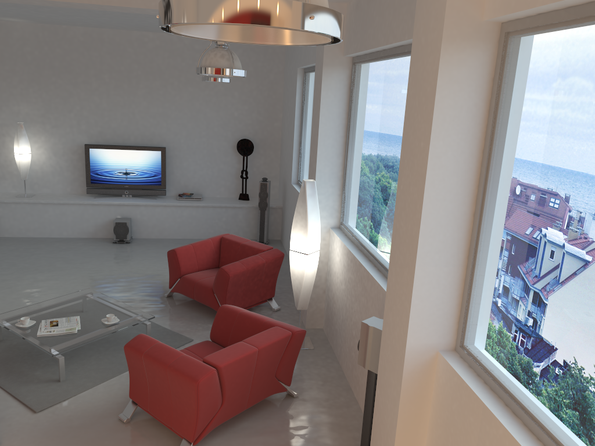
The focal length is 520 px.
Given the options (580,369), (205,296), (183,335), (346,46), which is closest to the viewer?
(580,369)

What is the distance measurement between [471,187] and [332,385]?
106 inches

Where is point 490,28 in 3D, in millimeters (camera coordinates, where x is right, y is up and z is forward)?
(964, 972, 2570)

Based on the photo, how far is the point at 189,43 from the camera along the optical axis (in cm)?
896

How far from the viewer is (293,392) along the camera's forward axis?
178 inches

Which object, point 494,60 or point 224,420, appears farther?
point 224,420

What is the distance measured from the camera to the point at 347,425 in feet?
13.8

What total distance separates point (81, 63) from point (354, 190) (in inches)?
237

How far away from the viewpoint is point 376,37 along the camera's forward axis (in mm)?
4175

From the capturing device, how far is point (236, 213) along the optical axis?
9.23m

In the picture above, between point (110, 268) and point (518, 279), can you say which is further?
point (110, 268)

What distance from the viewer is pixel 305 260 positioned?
5177mm

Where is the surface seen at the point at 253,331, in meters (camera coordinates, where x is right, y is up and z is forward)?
(-0.38, -0.93, 4.41)

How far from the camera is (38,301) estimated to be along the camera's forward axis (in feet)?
20.5

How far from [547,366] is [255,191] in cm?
789

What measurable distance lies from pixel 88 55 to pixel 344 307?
6.59 metres

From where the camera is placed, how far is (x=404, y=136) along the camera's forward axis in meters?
3.01

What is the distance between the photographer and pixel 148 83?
29.6 feet

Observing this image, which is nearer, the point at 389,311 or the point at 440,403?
the point at 440,403

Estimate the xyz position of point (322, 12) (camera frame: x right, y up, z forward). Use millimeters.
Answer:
(47, 388, 950)

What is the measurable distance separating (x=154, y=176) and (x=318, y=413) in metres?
6.07

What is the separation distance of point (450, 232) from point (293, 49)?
249 inches

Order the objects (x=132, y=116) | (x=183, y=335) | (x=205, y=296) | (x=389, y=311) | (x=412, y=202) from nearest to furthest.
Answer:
1. (x=412, y=202)
2. (x=389, y=311)
3. (x=183, y=335)
4. (x=205, y=296)
5. (x=132, y=116)
